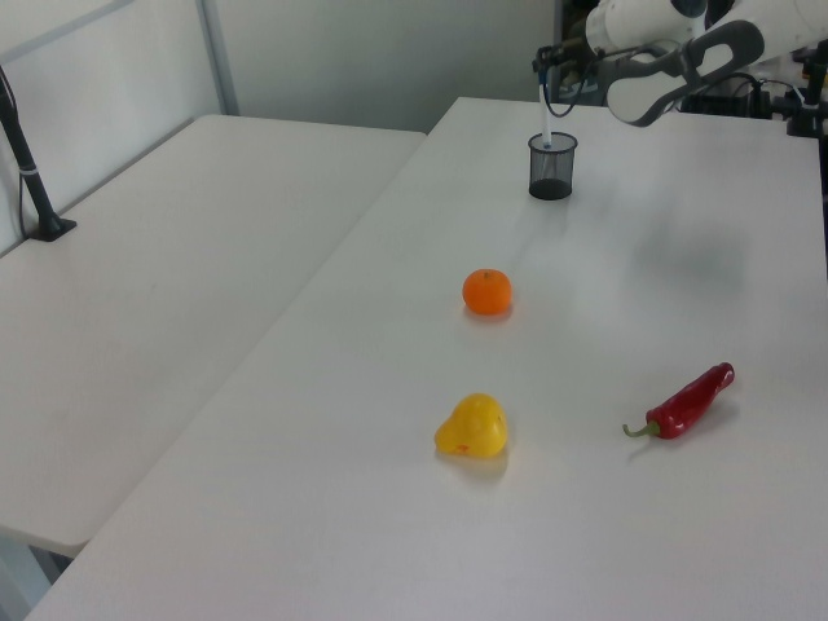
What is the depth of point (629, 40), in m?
1.200
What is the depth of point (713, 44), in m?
1.023
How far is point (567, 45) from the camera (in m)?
1.306
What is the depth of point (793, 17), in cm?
96.0
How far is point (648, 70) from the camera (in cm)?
110.8
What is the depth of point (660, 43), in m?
1.173
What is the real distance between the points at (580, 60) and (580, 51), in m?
0.019
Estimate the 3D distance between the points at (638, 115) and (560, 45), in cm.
24.2
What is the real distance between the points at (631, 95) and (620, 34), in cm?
12.5
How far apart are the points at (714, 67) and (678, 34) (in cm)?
13.5
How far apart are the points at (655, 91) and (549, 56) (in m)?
0.269
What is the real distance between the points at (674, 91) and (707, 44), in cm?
8.2
